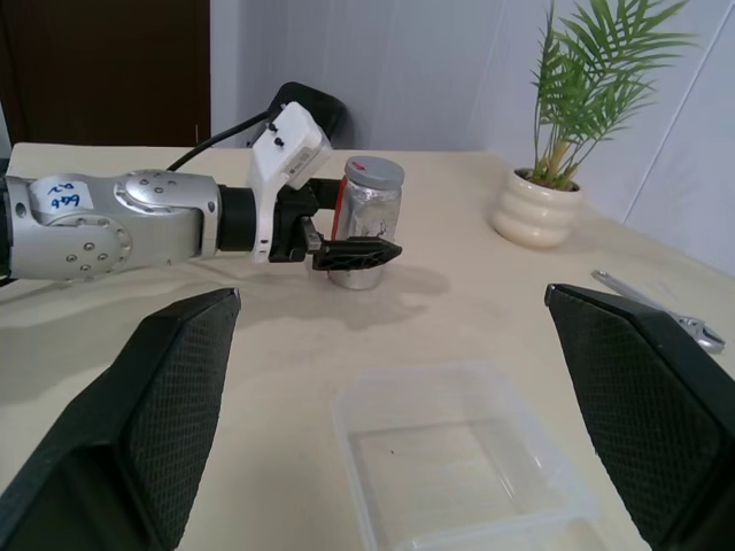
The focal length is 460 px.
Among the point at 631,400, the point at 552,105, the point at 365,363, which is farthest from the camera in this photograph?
the point at 552,105

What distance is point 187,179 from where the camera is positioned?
0.983 feet

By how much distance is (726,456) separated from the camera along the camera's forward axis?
0.055 m

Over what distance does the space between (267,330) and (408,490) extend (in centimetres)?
15.1

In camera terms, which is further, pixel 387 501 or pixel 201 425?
pixel 387 501

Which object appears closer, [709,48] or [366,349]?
[366,349]

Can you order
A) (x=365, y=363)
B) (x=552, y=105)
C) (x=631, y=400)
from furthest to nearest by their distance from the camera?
(x=552, y=105)
(x=365, y=363)
(x=631, y=400)

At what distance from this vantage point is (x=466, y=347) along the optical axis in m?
0.359

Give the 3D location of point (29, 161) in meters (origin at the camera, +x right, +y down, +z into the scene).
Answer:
(-0.364, -0.120, 0.497)

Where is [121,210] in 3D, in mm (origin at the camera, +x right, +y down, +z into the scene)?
(-141, -35, 268)

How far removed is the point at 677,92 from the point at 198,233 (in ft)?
2.215

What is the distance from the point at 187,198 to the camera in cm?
28.9

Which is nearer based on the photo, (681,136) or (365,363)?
(365,363)

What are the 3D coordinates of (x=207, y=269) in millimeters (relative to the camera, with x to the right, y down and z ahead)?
(-130, -1, 388)

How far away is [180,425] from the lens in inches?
2.78

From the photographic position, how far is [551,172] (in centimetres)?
55.6

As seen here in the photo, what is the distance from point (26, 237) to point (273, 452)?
176 millimetres

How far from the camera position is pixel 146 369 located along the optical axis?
0.065 metres

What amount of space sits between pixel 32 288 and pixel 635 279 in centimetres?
59.8

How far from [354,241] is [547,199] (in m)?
0.295

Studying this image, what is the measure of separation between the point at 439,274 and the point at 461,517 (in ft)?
0.852

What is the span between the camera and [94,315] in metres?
0.312

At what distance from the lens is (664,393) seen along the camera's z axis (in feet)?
0.211
